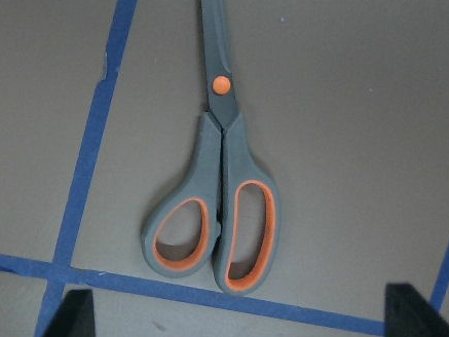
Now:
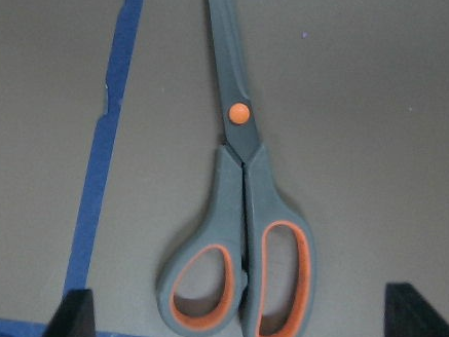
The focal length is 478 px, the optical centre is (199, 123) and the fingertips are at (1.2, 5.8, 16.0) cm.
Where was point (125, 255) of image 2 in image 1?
[116, 204]
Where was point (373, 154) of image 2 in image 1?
[335, 127]
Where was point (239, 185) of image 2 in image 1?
[217, 147]
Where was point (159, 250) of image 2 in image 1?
[145, 200]
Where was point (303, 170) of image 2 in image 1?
[274, 137]
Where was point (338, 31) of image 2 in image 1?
[312, 18]
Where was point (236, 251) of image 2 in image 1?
[212, 204]
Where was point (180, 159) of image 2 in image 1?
[168, 123]
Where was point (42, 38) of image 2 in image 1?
[51, 8]
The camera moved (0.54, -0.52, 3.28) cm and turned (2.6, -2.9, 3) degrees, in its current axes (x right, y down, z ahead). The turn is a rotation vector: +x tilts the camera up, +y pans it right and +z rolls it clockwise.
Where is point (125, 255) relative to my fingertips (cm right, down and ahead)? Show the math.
Same point in image 1: (116, 204)
Lens distortion: small
Without the rotation = (116, 204) rotated by (-2.6, 2.9, -3) degrees = (145, 229)
Disparity in y = 229 - 255 = -26 px
Pixels from centre = 229 - 123 = 106 px
Depth = (focal length × move down - pixels from centre × move ahead) / disparity = (478 × (-0.52) - 106 × 3.28) / (-26) = (-248.56 - 347.68) / (-26) = -596.24 / (-26) = 22.9 cm
Right of the camera = (x - centre x) × depth / focal length = (125 - 199) × 22.9 / 478 = -3.5 cm
Down from the camera = (y - centre y) × depth / focal length = (255 - 123) × 22.9 / 478 = 6.3 cm
Offset = (right, down, depth) - fingertips = (-3.5, 6.3, 22.9) - (1.2, 5.8, 16.0) = (-4.7, 0.5, 6.9) cm
Between the fingers? no
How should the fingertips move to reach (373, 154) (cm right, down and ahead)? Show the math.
Same point in image 1: (335, 127)
Lens distortion: small
Without the rotation = (335, 127) rotated by (-2.6, 2.9, -3) degrees = (362, 141)
Disparity in y = 141 - 154 = -13 px
Pixels from centre = 141 - 123 = 18 px
Depth = (focal length × move down - pixels from centre × move ahead) / disparity = (478 × (-0.52) - 18 × 3.28) / (-13) = (-248.56 - 59.04) / (-13) = -307.6 / (-13) = 23.7 cm
Right of the camera = (x - centre x) × depth / focal length = (373 - 199) × 23.7 / 478 = 8.6 cm
Down from the camera = (y - centre y) × depth / focal length = (154 - 123) × 23.7 / 478 = 1.5 cm
Offset = (right, down, depth) - fingertips = (8.6, 1.5, 23.7) - (1.2, 5.8, 16.0) = (7.4, -4.3, 7.7) cm
Between the fingers? no
